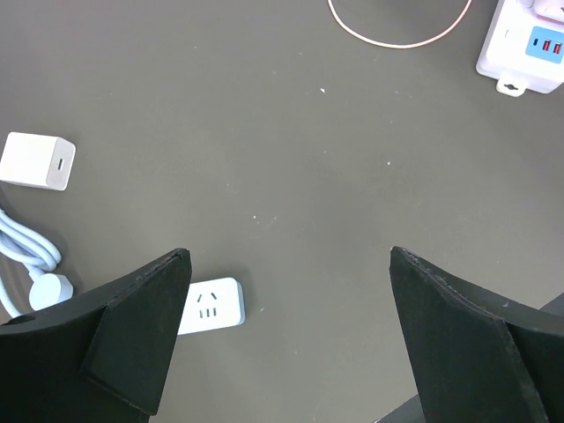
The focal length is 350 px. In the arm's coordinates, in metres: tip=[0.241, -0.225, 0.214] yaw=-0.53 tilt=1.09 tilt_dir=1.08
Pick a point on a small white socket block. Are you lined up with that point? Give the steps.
Small white socket block: at (210, 305)
Where the gripper would land if it went straight down: (305, 274)
Offset right in the image ≈ -0.086 m
Offset up in the image ≈ -0.029 m
Image right, in the arm's axes = (cos(yaw), sin(yaw)) = (cos(-0.53), sin(-0.53)) = (0.863, -0.506)
Image up, in the arm's axes = (-sin(yaw), cos(yaw)) = (0.506, 0.863)
Move = offset right × image right + offset up × image up = -0.086 × (0.863, -0.506) + (-0.029) × (0.506, 0.863) = (-0.089, 0.018) m
Target = tip + move = (0.241, -0.225) + (-0.089, 0.018) = (0.152, -0.207) m
Distance to move = √((-0.089)² + 0.018²) = 0.091 m
Lined up (within 0.02 m)? 0.091 ≥ 0.02, so no
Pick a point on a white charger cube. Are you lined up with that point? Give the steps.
White charger cube: at (38, 160)
Where the gripper would land if it went straight down: (305, 274)
Offset right in the image ≈ -0.274 m
Offset up in the image ≈ 0.114 m
Image right, in the arm's axes = (cos(yaw), sin(yaw)) = (cos(-0.53), sin(-0.53)) = (0.863, -0.506)
Image up, in the arm's axes = (-sin(yaw), cos(yaw)) = (0.506, 0.863)
Move = offset right × image right + offset up × image up = -0.274 × (0.863, -0.506) + 0.114 × (0.506, 0.863) = (-0.179, 0.237) m
Target = tip + move = (0.241, -0.225) + (-0.179, 0.237) = (0.062, 0.012) m
Distance to move = √((-0.179)² + 0.237²) = 0.297 m
Lined up (within 0.02 m)? 0.297 ≥ 0.02, so no
